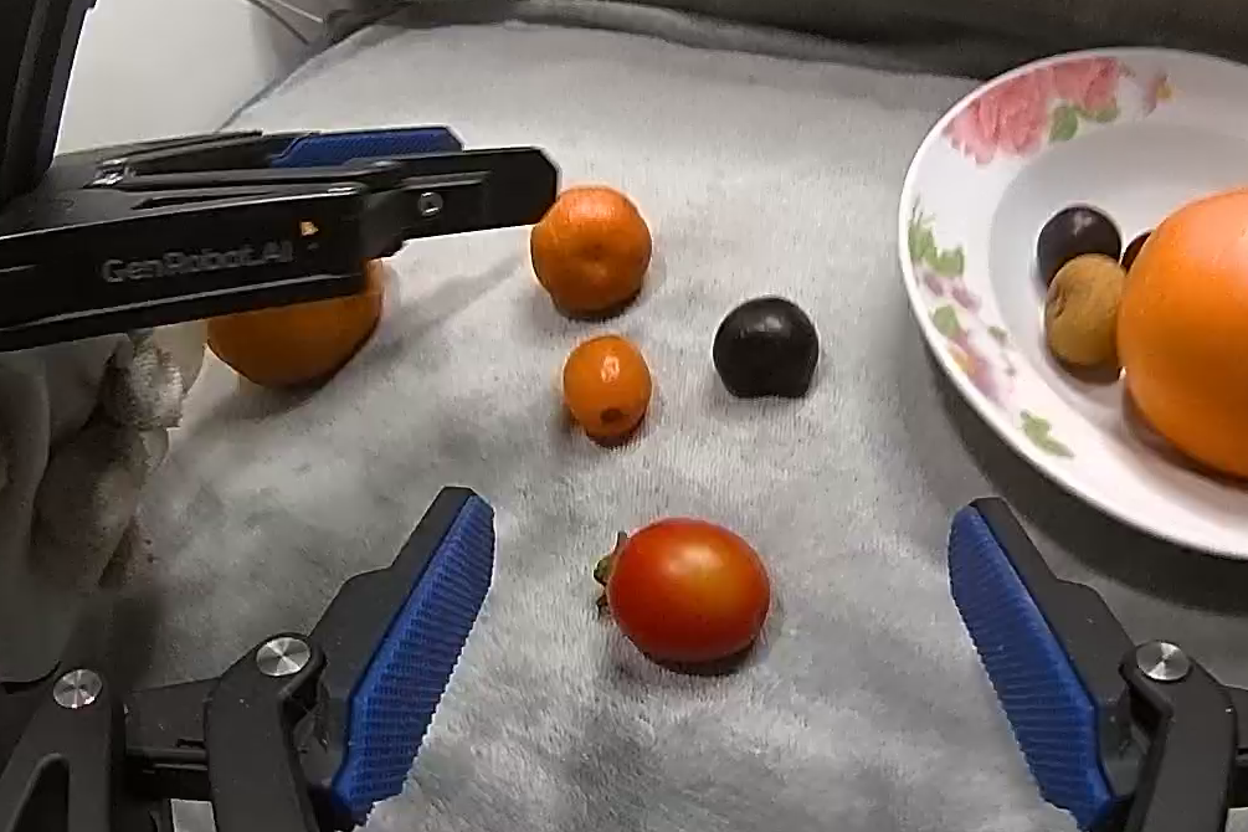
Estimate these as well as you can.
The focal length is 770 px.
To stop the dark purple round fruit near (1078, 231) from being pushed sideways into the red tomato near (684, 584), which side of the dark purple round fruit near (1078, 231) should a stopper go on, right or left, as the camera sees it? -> Left
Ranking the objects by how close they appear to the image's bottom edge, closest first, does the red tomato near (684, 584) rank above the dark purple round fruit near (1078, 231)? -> Yes
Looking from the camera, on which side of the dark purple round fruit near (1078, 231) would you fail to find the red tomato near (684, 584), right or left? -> Right
